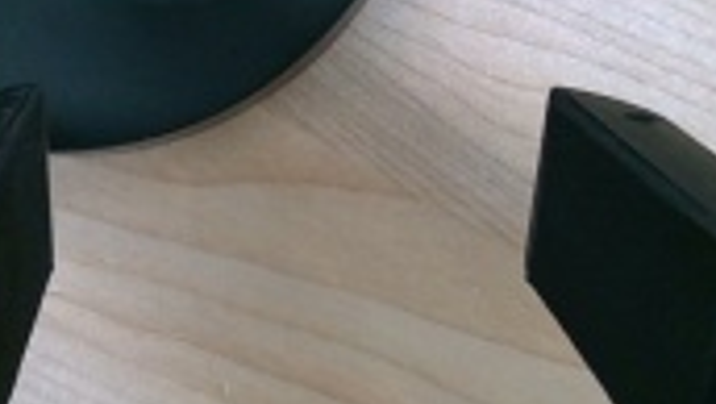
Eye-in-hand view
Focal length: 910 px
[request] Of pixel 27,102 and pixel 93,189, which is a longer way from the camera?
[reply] pixel 93,189
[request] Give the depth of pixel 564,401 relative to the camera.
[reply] 19.7 centimeters
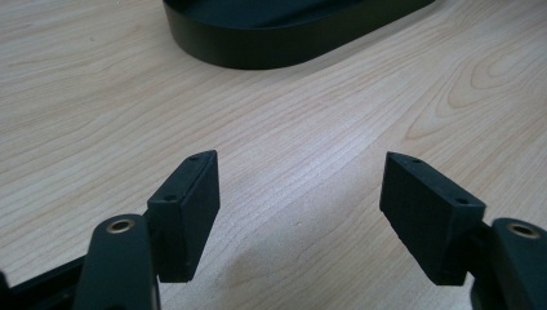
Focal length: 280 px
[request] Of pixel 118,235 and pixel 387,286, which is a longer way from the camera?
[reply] pixel 387,286
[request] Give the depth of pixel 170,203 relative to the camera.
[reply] 6.7 centimeters
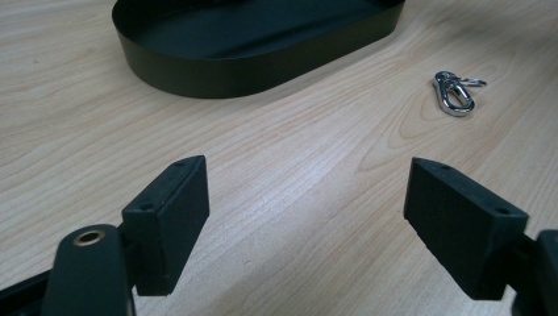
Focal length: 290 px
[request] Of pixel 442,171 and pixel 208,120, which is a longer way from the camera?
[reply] pixel 208,120
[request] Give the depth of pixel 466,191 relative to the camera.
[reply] 7.4 centimeters
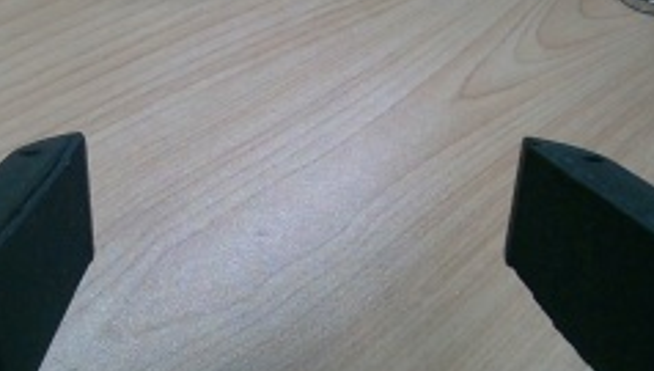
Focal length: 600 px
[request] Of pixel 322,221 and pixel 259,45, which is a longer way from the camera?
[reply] pixel 259,45
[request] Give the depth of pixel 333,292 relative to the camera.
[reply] 14.8 centimeters
